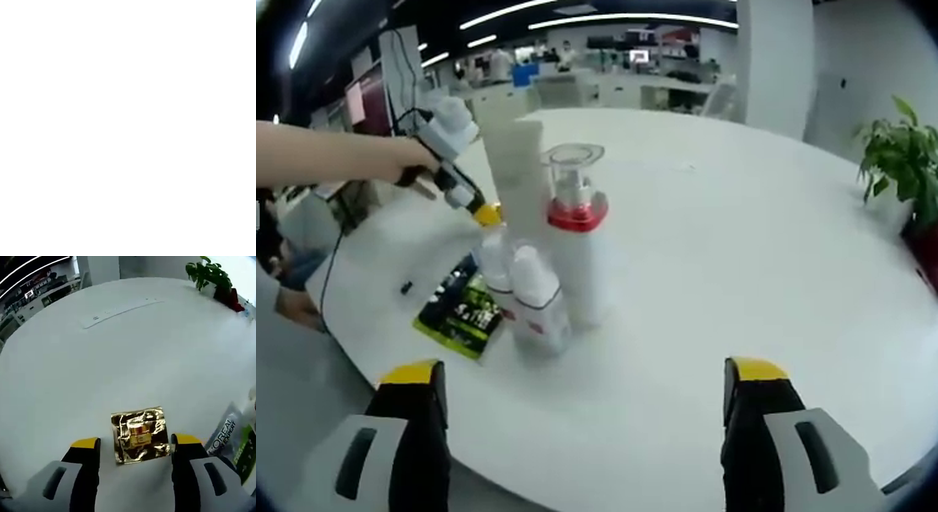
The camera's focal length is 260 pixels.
Is it the upright bottles at (539,305) or the spot at pixel (380,126) that's farther from the camera? Tell me briefly.
Answer:
The spot at pixel (380,126).
Tell me the distance between the camera and the pump bottle at (577,253). Roughly is fine. Tell me briefly.
Answer:
Depth: 7 inches.
Estimate the depth separation of the spot at pixel (613,136) relative to the spot at pixel (521,127). Roughly is fine. Answer in a sentence.
Answer:
The gap is 21 inches.
please estimate depth for the spot at pixel (768,325)
Roughly is fine. Answer in a sentence.
Answer:
The camera is 9 inches from the spot at pixel (768,325).
